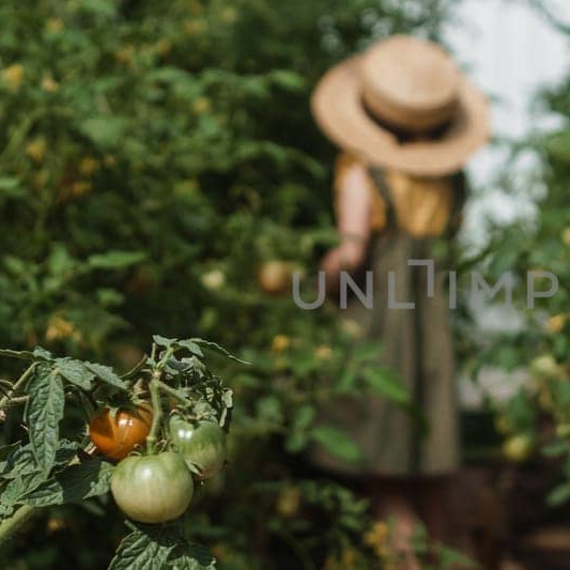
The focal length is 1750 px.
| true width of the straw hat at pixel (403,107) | 31 centimeters |
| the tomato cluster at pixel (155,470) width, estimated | 10 centimeters |
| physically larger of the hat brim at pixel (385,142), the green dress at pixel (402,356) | the green dress |
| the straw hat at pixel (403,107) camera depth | 302 centimeters |
